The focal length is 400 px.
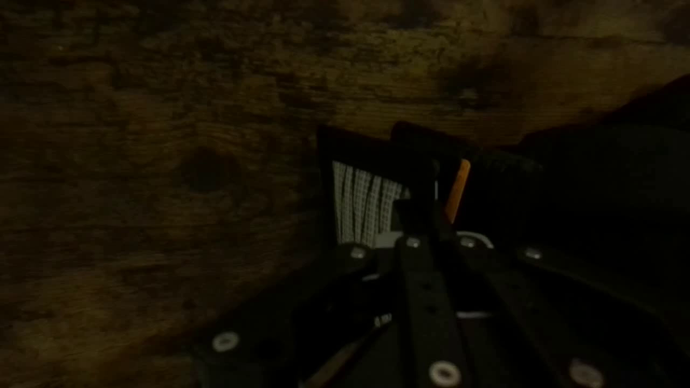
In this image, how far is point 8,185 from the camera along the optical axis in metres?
0.196

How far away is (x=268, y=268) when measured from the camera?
25.0 cm

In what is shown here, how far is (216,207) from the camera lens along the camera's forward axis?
8.97 inches

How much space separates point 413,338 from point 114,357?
239 mm

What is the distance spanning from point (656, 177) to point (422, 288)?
160 mm

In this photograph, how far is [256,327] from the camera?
0.289ft

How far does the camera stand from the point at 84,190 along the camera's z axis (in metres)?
0.207

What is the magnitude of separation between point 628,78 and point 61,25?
1.104 ft

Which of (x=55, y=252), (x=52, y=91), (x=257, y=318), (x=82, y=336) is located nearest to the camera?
(x=257, y=318)

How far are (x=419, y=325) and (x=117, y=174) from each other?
18.9 centimetres

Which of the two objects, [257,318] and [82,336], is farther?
[82,336]

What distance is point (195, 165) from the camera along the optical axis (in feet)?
0.711

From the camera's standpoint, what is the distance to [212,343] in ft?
0.273

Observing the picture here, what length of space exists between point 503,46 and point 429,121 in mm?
63

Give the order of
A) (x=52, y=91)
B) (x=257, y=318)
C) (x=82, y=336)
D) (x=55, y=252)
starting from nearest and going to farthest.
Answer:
(x=257, y=318)
(x=52, y=91)
(x=55, y=252)
(x=82, y=336)

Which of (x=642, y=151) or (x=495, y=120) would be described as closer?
(x=642, y=151)

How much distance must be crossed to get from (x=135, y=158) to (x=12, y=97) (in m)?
0.057

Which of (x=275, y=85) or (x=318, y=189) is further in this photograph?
(x=318, y=189)

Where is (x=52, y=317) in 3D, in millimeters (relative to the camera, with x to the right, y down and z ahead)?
(-167, 69, 225)

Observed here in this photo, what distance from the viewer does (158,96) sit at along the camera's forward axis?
0.200 meters

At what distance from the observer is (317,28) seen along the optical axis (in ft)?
0.686

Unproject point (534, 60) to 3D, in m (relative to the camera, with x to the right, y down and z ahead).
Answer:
(0.118, -0.085, 0.249)

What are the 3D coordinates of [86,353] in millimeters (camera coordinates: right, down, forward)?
(-156, 95, 237)
